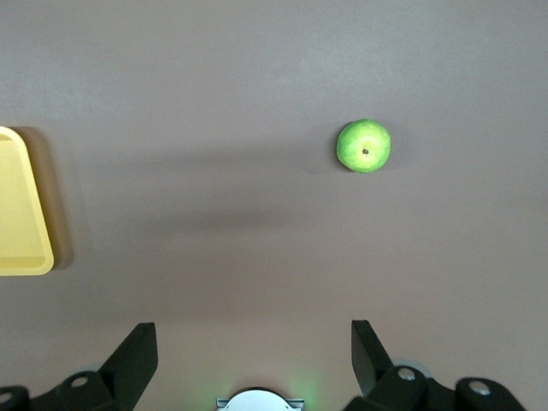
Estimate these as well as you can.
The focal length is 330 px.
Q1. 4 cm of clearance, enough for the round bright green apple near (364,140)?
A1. no

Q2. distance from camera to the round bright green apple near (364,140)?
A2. 47.2 cm

